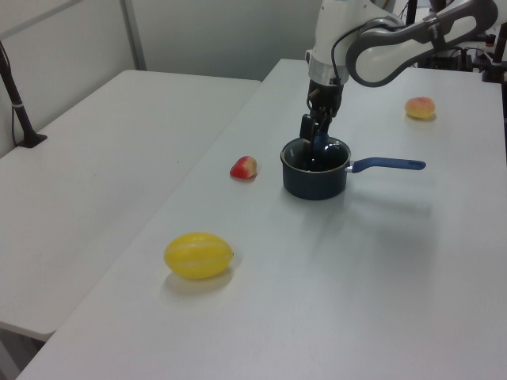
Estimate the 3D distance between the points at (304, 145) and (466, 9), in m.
0.444
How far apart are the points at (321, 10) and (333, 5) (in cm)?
3.7
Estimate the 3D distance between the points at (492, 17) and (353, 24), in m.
0.245
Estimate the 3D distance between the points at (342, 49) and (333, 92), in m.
0.100
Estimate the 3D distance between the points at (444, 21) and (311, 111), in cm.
34.0
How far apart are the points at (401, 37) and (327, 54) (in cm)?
17.2
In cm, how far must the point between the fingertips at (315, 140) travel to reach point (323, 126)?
4.3
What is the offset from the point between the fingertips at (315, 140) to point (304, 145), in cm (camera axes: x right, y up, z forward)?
-3.1, -1.5, -4.2
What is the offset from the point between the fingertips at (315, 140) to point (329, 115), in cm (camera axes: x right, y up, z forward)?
2.7, 5.6, -3.5
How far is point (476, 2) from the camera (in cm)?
79.6
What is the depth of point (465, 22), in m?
0.811
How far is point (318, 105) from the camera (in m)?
1.061
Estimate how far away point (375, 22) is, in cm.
92.2
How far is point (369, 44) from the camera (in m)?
0.864
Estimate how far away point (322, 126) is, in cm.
118.0
